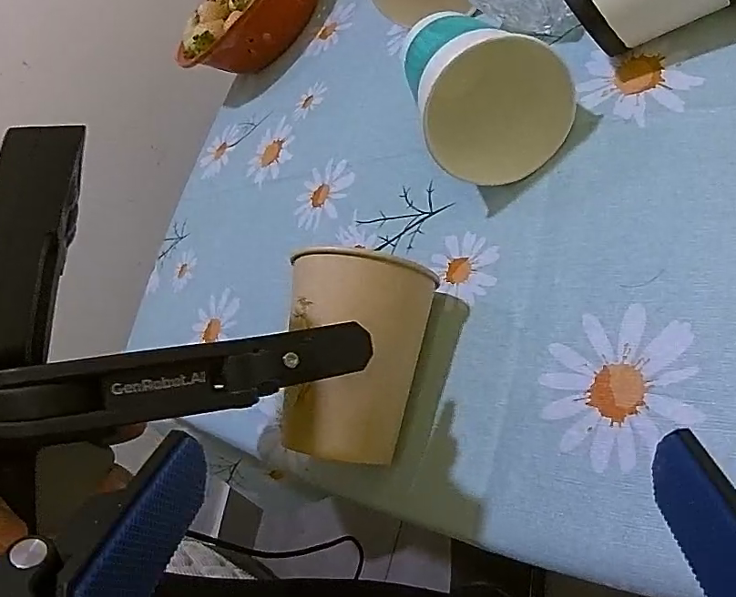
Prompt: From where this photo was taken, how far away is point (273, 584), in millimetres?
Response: 422mm

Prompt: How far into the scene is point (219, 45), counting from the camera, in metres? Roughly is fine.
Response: 0.48m

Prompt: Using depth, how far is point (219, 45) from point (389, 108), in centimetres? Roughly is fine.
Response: 22cm

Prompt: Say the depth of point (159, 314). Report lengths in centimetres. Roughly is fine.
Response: 49cm

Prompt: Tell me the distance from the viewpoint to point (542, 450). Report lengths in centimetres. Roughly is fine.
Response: 21cm

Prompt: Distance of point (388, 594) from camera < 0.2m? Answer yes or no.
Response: no

